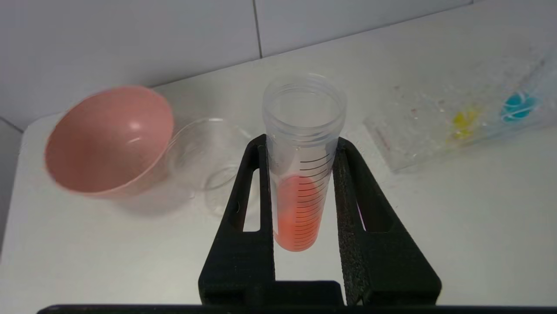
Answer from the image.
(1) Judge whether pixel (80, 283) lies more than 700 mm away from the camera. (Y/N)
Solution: N.
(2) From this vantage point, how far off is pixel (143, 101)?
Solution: Approximately 368 mm.
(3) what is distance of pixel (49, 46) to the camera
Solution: Depth: 353 mm.
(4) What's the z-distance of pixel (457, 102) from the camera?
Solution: Depth: 403 mm.
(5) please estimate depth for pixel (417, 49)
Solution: The depth is 463 mm.
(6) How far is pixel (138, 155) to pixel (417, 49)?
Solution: That's roughly 468 mm.
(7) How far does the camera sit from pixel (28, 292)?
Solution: Roughly 322 mm from the viewpoint.
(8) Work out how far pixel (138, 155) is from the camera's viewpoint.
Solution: Estimated at 391 mm.
